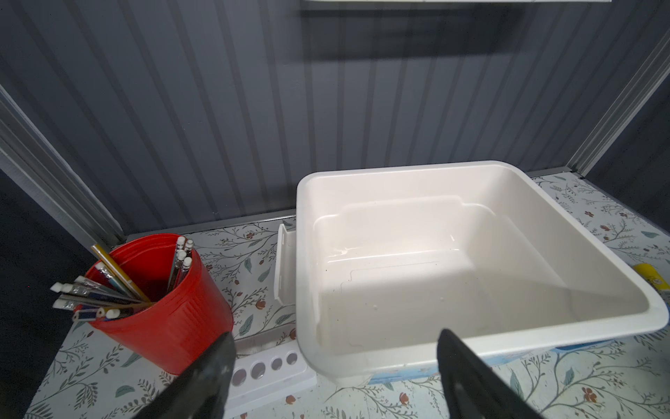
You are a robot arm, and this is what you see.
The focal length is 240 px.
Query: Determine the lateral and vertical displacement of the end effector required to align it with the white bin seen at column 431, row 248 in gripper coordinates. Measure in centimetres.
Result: Right: 18.6 centimetres, down: 17.1 centimetres.
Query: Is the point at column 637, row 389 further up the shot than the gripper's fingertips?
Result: No.
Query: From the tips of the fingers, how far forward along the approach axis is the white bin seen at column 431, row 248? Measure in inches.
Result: 11.9 inches.
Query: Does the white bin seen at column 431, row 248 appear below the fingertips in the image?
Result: No.
